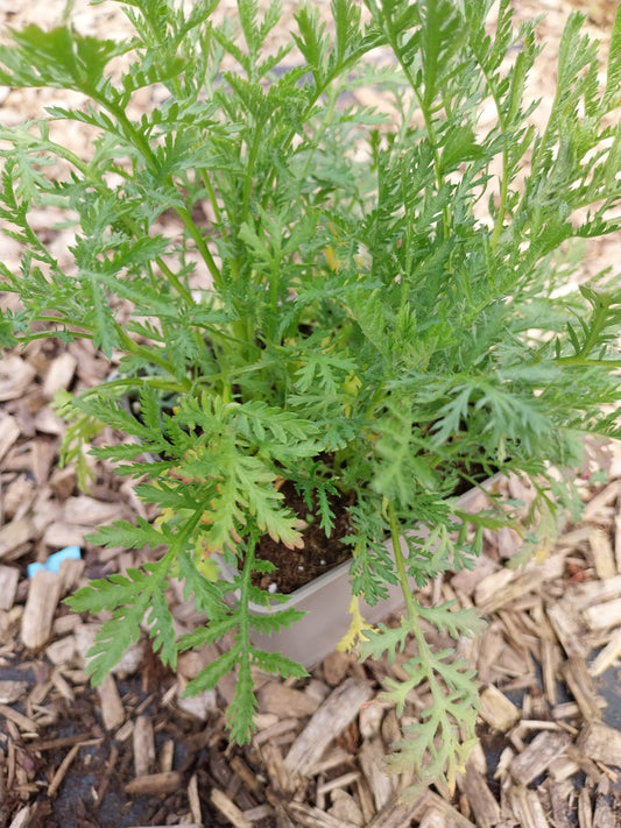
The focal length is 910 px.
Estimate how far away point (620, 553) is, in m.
0.509
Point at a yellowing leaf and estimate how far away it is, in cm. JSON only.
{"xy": [354, 628], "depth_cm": 39.8}
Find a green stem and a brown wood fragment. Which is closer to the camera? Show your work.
Green stem: pixel (169, 182), depth: about 33.3 cm
Brown wood fragment: pixel (326, 724), depth: about 45.2 cm
Compare the depths: 33.3 < 45.2
Answer: green stem
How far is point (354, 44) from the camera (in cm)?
31.8
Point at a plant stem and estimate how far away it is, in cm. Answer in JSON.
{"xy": [401, 565], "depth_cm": 37.1}
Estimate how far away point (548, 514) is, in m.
0.413
